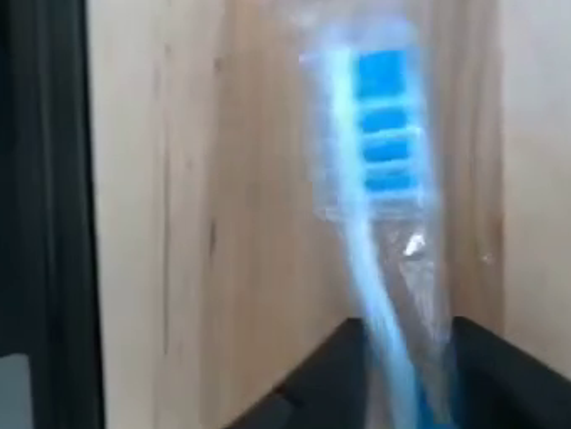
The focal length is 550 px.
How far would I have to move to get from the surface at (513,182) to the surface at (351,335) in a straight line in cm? approximately 3.8 centimeters
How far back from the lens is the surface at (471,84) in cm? approximately 9.2 centimeters
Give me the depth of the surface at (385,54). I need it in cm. approximately 9.6 centimeters
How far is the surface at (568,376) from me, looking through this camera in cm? approximately 8.5 centimeters
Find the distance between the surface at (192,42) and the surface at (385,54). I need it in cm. approximately 3.8 centimeters
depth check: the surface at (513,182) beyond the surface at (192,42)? no
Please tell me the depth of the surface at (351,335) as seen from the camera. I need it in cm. approximately 9.0 centimeters
